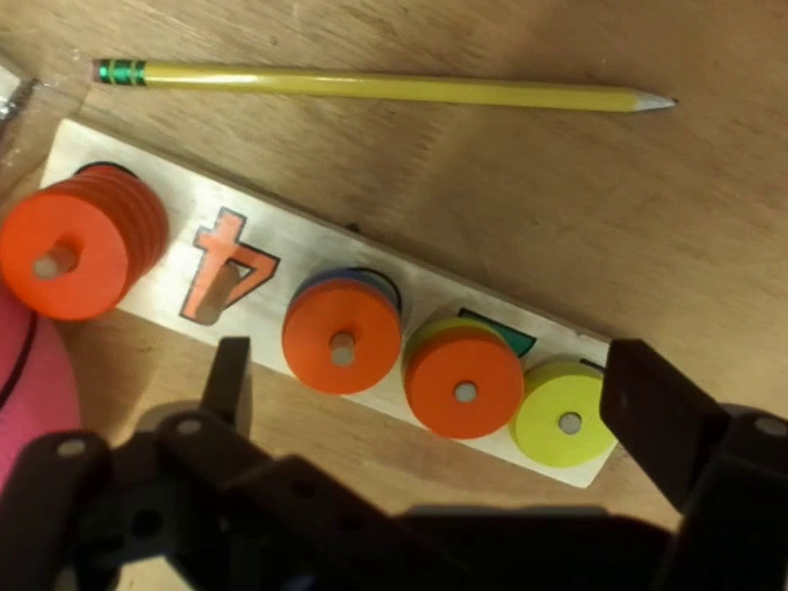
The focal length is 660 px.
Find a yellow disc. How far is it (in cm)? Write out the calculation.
Pixel: (550, 441)
Endpoints: (547, 360), (568, 468)
Apparent span = √((568 - 547)² + (468 - 360)²) = 110 px
Real span ≈ 3.8 cm
Depth = focal length · real span / apparent span = 660 · 3.8 / 110 = 22.8 cm
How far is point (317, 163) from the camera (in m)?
0.218
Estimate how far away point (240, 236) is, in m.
0.213
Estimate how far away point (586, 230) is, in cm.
22.1
